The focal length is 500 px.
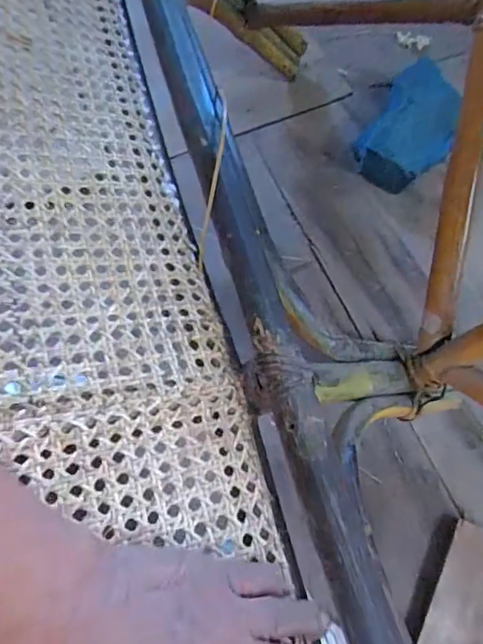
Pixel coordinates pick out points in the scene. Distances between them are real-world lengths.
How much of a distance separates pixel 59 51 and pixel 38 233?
0.175 metres

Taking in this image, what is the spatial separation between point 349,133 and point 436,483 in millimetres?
498

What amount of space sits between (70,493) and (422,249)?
1.853 ft

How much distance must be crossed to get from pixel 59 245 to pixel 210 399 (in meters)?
0.142

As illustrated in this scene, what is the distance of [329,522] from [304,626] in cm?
5.5

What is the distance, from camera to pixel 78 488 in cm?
26.9

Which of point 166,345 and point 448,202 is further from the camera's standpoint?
point 448,202

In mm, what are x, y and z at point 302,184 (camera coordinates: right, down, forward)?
(90, -204, 741)

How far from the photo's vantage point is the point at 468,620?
51.5 centimetres

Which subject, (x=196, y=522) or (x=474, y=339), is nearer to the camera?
(x=196, y=522)

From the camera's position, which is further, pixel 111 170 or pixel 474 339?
pixel 474 339

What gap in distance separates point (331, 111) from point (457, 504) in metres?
0.578

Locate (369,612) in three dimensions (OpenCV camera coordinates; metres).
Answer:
(0.072, 0.164, 0.280)

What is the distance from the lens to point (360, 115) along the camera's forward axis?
74.4 cm

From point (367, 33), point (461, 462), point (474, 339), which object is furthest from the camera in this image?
point (367, 33)

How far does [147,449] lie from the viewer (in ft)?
0.957

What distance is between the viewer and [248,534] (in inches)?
11.58

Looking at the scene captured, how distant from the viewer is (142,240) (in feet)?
1.175

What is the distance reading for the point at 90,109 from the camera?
1.275 ft

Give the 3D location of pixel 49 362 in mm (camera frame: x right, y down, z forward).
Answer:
(-112, 24, 293)

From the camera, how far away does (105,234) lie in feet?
1.137

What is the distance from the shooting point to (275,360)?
1.080 feet

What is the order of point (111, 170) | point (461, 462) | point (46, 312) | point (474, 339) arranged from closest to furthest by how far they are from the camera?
point (46, 312)
point (111, 170)
point (474, 339)
point (461, 462)
